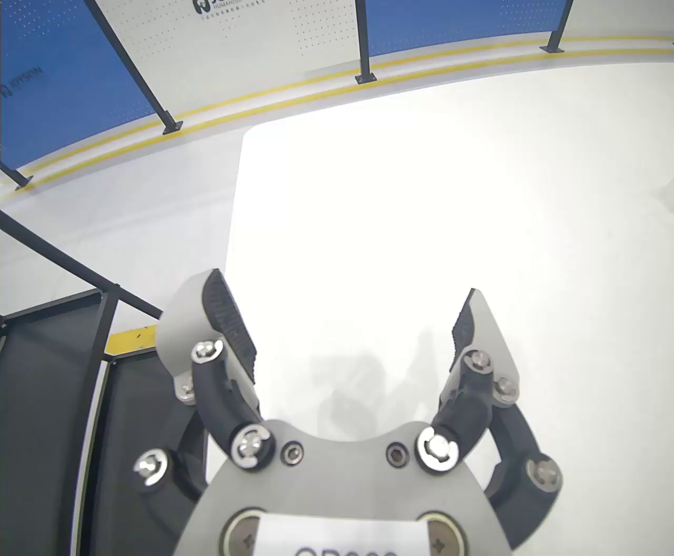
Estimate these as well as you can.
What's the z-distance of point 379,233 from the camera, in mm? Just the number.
238

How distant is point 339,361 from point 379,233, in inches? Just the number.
4.8

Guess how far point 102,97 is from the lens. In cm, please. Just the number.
108.0

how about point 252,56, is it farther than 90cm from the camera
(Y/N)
Y

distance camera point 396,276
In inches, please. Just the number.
8.4

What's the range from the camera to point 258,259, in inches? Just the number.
9.6

